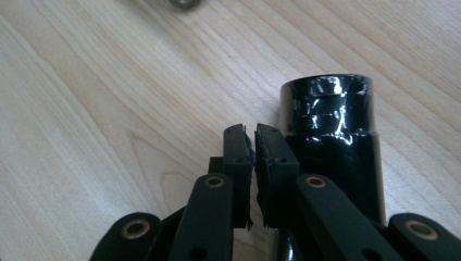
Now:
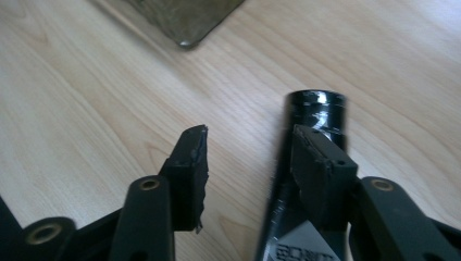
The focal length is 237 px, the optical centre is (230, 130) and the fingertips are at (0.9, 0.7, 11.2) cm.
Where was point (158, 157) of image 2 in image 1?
[143, 150]
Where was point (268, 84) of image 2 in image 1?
[288, 60]
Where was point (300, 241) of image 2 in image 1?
out of view
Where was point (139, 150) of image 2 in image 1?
[120, 140]
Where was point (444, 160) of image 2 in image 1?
out of view
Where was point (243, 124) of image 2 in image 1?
[253, 113]
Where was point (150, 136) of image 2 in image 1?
[134, 123]
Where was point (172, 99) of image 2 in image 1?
[163, 76]
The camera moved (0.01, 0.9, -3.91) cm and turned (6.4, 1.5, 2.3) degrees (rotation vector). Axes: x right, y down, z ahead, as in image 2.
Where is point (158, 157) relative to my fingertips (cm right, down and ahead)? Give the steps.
Same point in image 1: (143, 150)
Lens distortion: small
With the camera's turn undone = (143, 150) rotated by (-6.4, -1.5, -2.3) degrees = (136, 181)
Shift in y = 181 − 157 = 24 px
Pixels from centre = 181 − 130 = 51 px
Depth = (focal length × move down − pixels from centre × move ahead) ÷ shift = (237 × 0.9 − 51 × (-3.91)) ÷ 24 = (213.3 − (-199.41)) ÷ 24 = 412.71 ÷ 24 = 17.2 cm
Right of the camera = (x − centre x) × depth ÷ focal length = (158 − 230) × 17.2 ÷ 237 = -5.2 cm
Down from the camera = (y − centre y) × depth ÷ focal length = (157 − 130) × 17.2 ÷ 237 = 2.0 cm
Offset = (right, down, depth) − fingertips = (-5.2, 2.0, 17.2) − (0.9, 0.7, 11.2) = (-6.1, 1.3, 6.0) cm
Is that point where the fingertips would close? no
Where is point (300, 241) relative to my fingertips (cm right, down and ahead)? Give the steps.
Same point in image 1: out of view, so can't triangulate
Estimated depth ≈ 12.3 cm
Right of the camera = (x − centre x) × depth ÷ focal length = (300 − 230) × 12.3 ÷ 237 = 3.6 cm
Down from the camera = (y − centre y) × depth ÷ focal length = (241 − 130) × 12.3 ÷ 237 = 5.8 cm
Offset = (right, down, depth) − fingertips = (3.6, 5.8, 12.3) − (0.9, 0.7, 11.2) = (2.7, 5.1, 1.1) cm
Is that point where the fingertips would close? no
